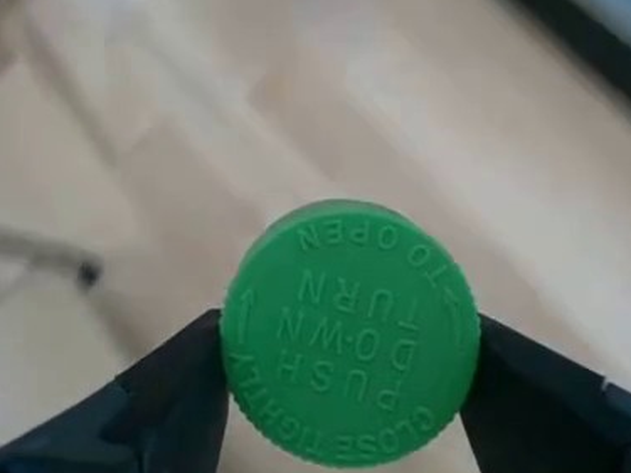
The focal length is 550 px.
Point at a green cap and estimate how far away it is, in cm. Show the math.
Pixel: (350, 318)
Edges: (234, 278), (467, 394)
Span in pixels = √((467 - 234)² + (394 - 278)²) = 260 px
True span ≈ 4.4 cm
Distance from the camera = focal length · true span / span in pixels = 550 · 4.4 / 260 = 9.3 cm
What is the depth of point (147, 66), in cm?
34.9
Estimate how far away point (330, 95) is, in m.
0.321
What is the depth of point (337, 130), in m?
0.317
